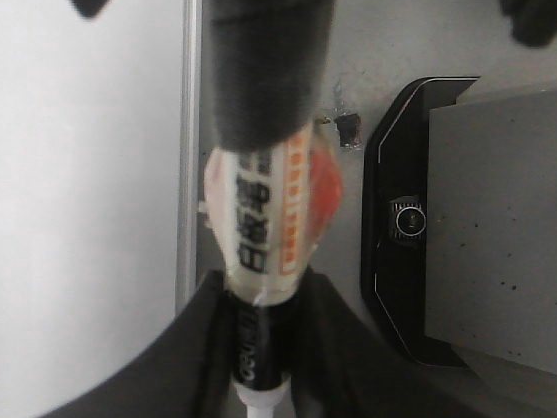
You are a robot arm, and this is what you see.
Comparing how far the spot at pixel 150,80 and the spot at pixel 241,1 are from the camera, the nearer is the spot at pixel 241,1.
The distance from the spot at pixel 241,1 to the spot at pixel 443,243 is 75.7 cm.
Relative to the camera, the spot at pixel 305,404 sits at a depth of 10.0 cm.
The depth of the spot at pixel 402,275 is 89.9 cm.
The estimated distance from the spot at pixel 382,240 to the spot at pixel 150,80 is 66.2 cm.
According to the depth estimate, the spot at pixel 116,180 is 32.3 cm from the camera.
